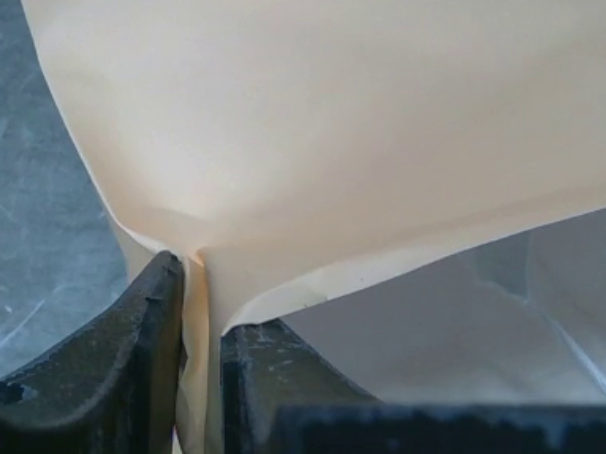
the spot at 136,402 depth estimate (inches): 2.8
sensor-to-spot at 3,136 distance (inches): 12.8
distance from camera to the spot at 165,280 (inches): 4.6
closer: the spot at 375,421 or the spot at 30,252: spot at 375,421
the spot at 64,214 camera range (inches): 12.8
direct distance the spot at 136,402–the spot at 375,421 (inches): 1.7
